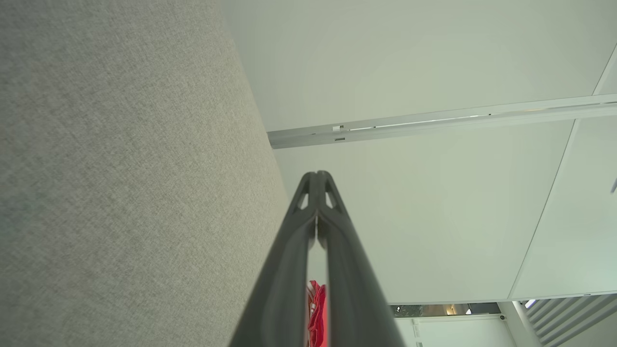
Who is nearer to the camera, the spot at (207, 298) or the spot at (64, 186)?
The spot at (64, 186)
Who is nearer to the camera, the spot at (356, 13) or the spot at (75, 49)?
The spot at (75, 49)
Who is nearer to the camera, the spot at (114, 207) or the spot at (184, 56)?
The spot at (114, 207)
